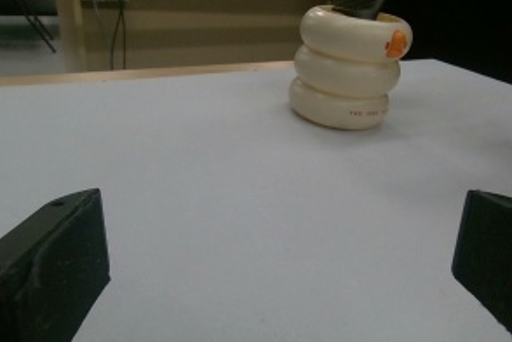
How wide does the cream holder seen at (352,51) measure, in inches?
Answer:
roughly 3.8 in
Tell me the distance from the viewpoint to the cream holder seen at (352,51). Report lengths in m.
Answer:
roughly 0.327 m
